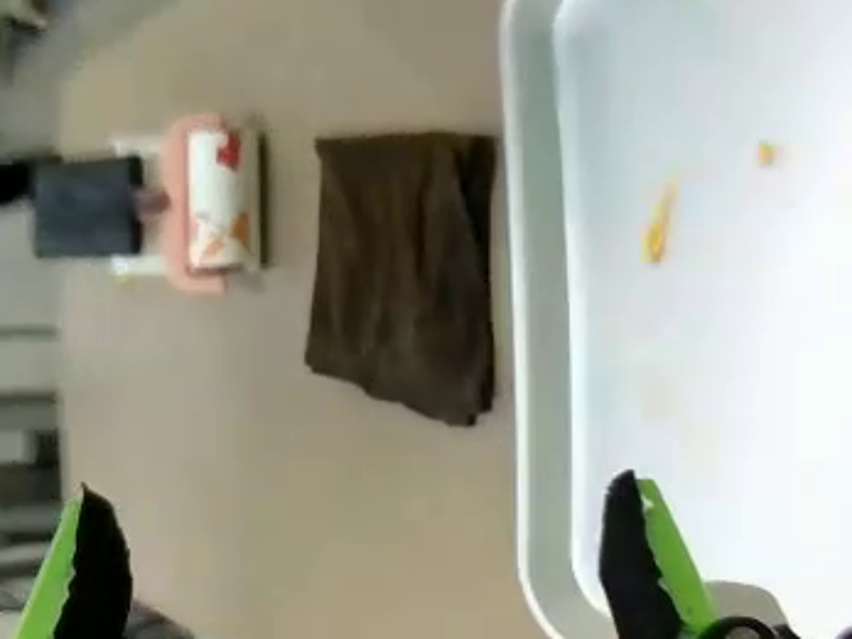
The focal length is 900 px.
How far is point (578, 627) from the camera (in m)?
0.395
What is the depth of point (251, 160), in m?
0.683
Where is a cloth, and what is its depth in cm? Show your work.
Location: (403, 271)
Edge pixels: (399, 403), (402, 133)
Apparent span = sqrt((402 - 399)^2 + (403 - 133)^2) = 270 px
Actual span: about 16.4 cm
Distance = focal length * actual span / apparent span = 900 * 16.4 / 270 = 54.7 cm
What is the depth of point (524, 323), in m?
0.430
